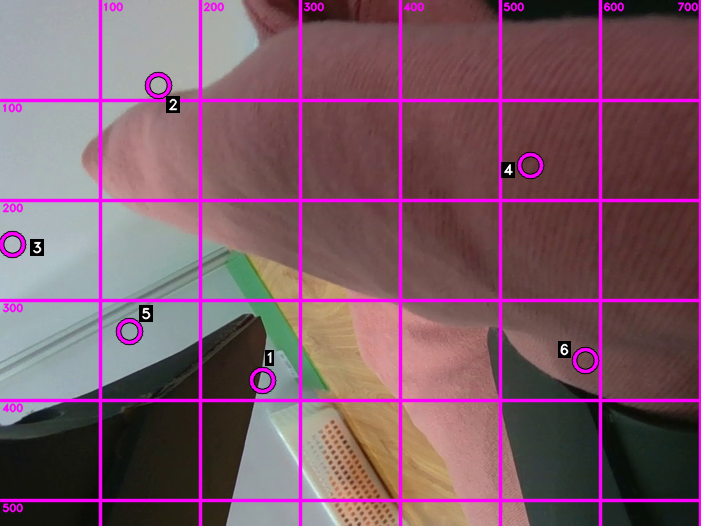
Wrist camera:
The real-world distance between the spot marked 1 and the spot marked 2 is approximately eighty-three centimetres.
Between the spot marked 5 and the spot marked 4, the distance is one hundred three centimetres.
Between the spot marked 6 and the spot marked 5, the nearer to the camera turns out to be the spot marked 6.
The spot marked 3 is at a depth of forty-four centimetres.
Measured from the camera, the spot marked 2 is thirty-three centimetres away.
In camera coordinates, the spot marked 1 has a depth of one hundred six centimetres.
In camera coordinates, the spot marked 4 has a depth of six centimetres.
